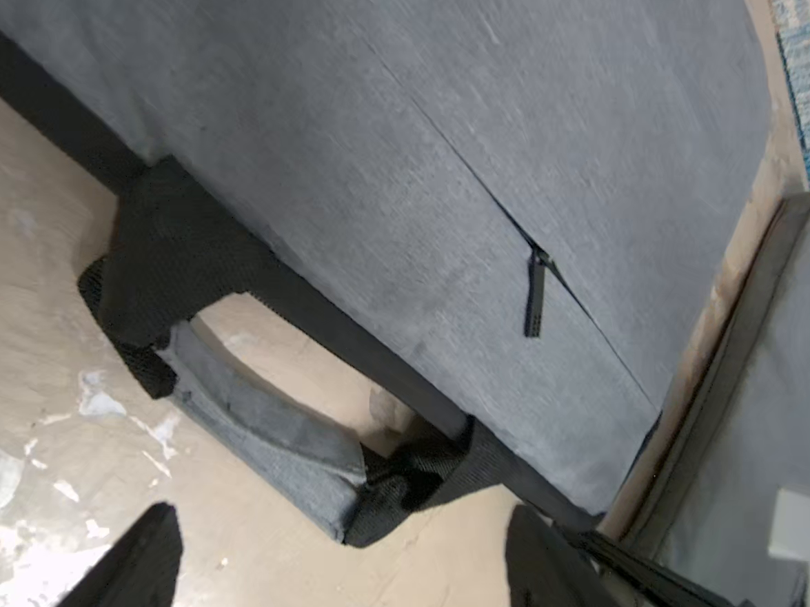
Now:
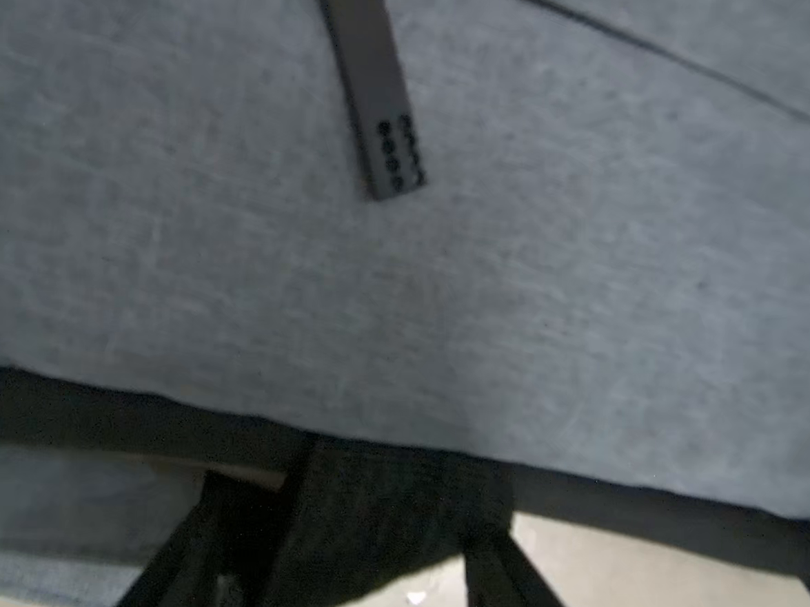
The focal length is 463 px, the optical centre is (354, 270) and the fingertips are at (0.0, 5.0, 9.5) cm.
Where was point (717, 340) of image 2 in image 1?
[580, 419]
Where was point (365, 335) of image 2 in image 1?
[509, 381]
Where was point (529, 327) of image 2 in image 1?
[545, 394]
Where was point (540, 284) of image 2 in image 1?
[551, 380]
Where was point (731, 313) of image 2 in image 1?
[585, 411]
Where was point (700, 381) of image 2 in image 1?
[573, 433]
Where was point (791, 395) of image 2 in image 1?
[591, 448]
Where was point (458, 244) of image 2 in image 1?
[537, 358]
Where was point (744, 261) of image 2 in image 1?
[592, 393]
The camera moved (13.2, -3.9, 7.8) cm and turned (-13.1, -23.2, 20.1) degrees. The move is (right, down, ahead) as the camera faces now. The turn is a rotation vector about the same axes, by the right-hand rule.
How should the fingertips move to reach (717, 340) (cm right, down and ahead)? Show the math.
In image 1: (580, 419)
Lens distortion: small
With the camera's turn undone = (580, 419) rotated by (13.1, 23.2, -20.1) degrees = (910, 188)
Disparity in x = 910 - 717 = 193 px
Pixels from centre = 910 - 354 = 556 px
Depth = (focal length * move right - pixels from centre * move ahead) / disparity = (463 * 13.2 - 556 * 7.8) / 193 = (6111.6 - 4336.8) / 193 = 1774.8 / 193 = 9.2 cm
Right of the camera = (x - centre x) * depth / focal length = (717 - 354) * 9.2 / 463 = 7.2 cm
Down from the camera = (y - centre y) * depth / focal length = (340 - 270) * 9.2 / 463 = 1.4 cm
From the fingertips = (right, down, depth) - fingertips = (7.2, 1.4, 9.2) - (0.0, 5.0, 9.5) = (7.2, -3.6, -0.3) cm
If I closed now, would that point be between the fingertips? no
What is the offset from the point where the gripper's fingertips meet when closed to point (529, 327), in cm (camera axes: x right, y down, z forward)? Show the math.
In image 1: (545, 394)
Lens distortion: small
With the camera's turn undone = (545, 394) rotated by (13.1, 23.2, -20.1) degrees = (841, 174)
Disparity in x = 841 - 529 = 312 px
Pixels from centre = 841 - 354 = 487 px
Depth = (focal length * move right - pixels from centre * move ahead) / disparity = (463 * 13.2 - 487 * 7.8) / 312 = (6111.6 - 3798.6) / 312 = 2313 / 312 = 7.4 cm
Right of the camera = (x - centre x) * depth / focal length = (529 - 354) * 7.4 / 463 = 2.8 cm
Down from the camera = (y - centre y) * depth / focal length = (327 - 270) * 7.4 / 463 = 0.9 cm
From the fingertips = (right, down, depth) - fingertips = (2.8, 0.9, 7.4) - (0.0, 5.0, 9.5) = (2.8, -4.1, -2.1) cm
If I closed now, would that point be between the fingertips? no
